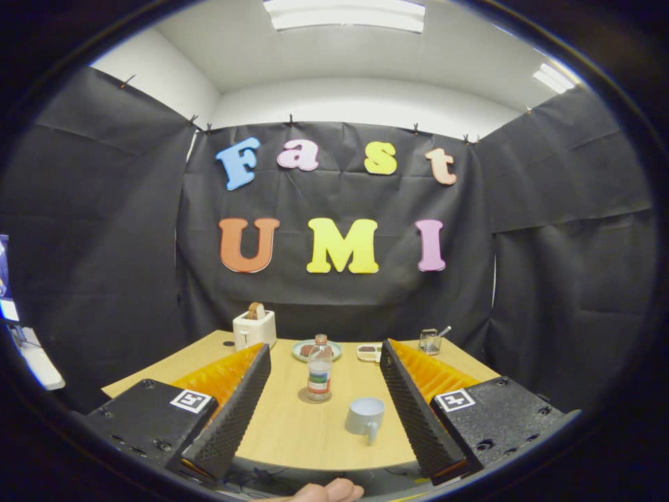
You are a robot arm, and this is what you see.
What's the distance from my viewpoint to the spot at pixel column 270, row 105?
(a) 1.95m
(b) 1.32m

(b) 1.32m

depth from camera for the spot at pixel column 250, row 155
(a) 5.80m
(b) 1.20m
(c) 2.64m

(b) 1.20m

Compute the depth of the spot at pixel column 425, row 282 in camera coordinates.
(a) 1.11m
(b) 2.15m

(a) 1.11m

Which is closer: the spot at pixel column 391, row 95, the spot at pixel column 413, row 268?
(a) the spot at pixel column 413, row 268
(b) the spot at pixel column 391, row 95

(a) the spot at pixel column 413, row 268

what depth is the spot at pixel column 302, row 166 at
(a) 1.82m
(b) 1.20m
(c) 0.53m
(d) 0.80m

(b) 1.20m

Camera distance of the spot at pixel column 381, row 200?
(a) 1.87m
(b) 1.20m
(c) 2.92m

(b) 1.20m

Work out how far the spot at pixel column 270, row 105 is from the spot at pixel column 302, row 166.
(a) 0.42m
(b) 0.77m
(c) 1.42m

(b) 0.77m

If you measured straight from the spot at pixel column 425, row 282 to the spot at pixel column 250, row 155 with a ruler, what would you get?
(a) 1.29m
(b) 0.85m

(a) 1.29m

